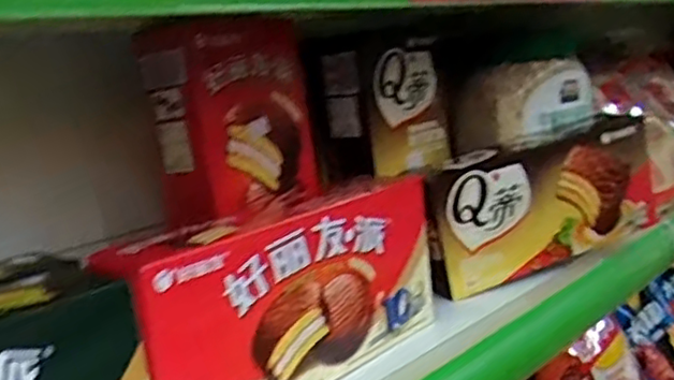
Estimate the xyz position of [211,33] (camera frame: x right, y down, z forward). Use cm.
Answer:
(-8.7, -10.9, 48.8)

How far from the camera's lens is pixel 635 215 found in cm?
66.0

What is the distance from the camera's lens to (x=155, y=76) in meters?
0.50

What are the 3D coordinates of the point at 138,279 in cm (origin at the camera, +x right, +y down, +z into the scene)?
(-10.0, 4.5, 35.2)

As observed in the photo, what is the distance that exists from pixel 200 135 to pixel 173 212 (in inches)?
2.60

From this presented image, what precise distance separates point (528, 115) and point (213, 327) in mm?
417

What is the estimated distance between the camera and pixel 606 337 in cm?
77.0

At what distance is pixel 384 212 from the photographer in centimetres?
49.1

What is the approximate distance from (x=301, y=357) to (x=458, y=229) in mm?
209

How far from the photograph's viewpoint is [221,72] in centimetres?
48.9

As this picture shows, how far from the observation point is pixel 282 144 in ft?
1.78

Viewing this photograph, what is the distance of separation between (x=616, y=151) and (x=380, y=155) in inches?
8.79

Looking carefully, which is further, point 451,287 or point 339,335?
point 451,287

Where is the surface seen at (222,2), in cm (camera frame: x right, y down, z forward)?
(-7.1, -11.6, 43.4)

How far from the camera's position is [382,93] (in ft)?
1.99

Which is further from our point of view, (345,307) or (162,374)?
(345,307)

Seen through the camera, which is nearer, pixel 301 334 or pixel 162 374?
pixel 162 374

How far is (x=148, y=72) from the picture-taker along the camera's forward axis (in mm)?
505

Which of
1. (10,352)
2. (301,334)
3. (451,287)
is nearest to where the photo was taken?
(10,352)

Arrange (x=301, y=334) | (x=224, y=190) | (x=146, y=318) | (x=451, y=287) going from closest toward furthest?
(x=146, y=318) < (x=301, y=334) < (x=224, y=190) < (x=451, y=287)

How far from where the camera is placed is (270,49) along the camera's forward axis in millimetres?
534

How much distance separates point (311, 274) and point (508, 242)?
235 mm

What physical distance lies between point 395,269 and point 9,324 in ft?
0.89
